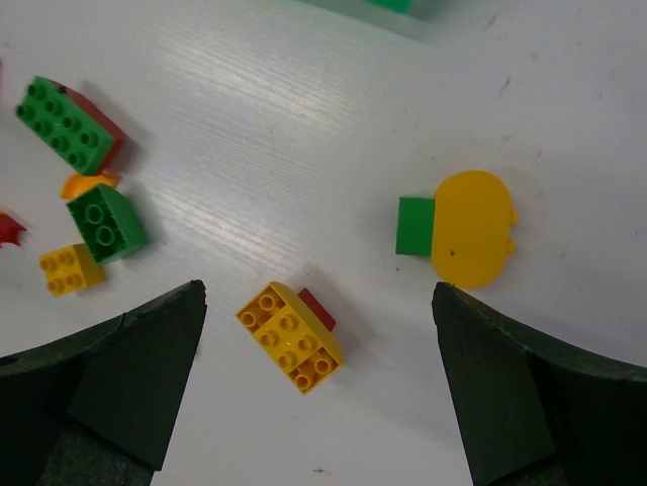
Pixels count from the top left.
Prompt: Measure how much further back point (27, 216) is relative to point (505, 269).
Response: 0.063 m

Prompt: For my depth test, please say which of point (248, 346) and point (541, 63) is the farther object.
Response: Point (248, 346)

Prompt: For this image, determine the depth of point (133, 163).
Response: 0.278 m

Prompt: From where this photo was taken, how far away is point (257, 124)?
Response: 0.257 m

Prompt: Find the real distance, not the image one, between point (133, 163) and point (505, 269).
Response: 0.257 m

